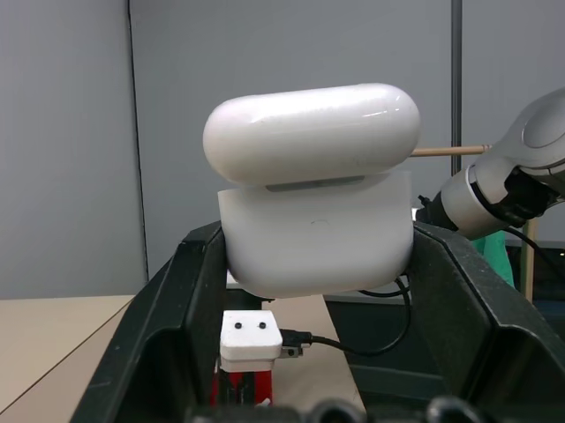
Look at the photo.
In this photo, of the spot at pixel column 101, row 373 and the spot at pixel column 426, row 308, the one closer to the camera is the spot at pixel column 101, row 373.
Between the spot at pixel column 298, row 211 and the spot at pixel column 545, row 102, the nearer to the camera turns out to be the spot at pixel column 298, row 211.
From where the picture was taken, the spot at pixel column 529, row 117 is about 280 mm away.
